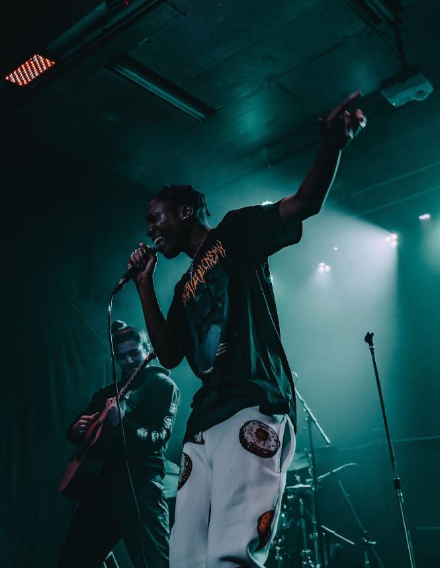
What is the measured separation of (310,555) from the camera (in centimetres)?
599

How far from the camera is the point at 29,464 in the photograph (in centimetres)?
490

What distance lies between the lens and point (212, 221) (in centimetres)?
824

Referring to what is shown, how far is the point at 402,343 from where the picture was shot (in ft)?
26.2

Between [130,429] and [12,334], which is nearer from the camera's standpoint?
[130,429]

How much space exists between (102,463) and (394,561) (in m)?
4.67

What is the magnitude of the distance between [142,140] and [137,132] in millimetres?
165

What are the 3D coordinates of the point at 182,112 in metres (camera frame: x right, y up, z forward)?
(-0.43, 2.01, 6.04)

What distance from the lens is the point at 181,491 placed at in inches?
65.9

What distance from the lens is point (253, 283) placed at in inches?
77.1

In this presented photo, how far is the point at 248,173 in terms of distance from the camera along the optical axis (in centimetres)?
735

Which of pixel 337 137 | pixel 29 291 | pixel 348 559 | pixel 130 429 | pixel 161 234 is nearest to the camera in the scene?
pixel 337 137

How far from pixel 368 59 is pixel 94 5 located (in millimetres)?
2850

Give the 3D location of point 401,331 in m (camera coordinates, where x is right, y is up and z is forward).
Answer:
(2.83, -0.74, 8.06)

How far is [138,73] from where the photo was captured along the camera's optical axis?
5413 millimetres

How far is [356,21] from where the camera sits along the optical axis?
4982 mm

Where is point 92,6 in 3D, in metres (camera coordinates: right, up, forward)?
(-1.12, 2.42, 4.53)

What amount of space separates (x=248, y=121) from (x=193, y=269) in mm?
4645

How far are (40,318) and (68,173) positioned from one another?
2.07m

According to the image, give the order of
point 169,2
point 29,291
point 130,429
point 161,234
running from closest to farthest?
point 161,234
point 130,429
point 169,2
point 29,291

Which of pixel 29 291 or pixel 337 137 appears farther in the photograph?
pixel 29 291

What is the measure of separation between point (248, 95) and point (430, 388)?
4.78 m

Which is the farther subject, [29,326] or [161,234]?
[29,326]
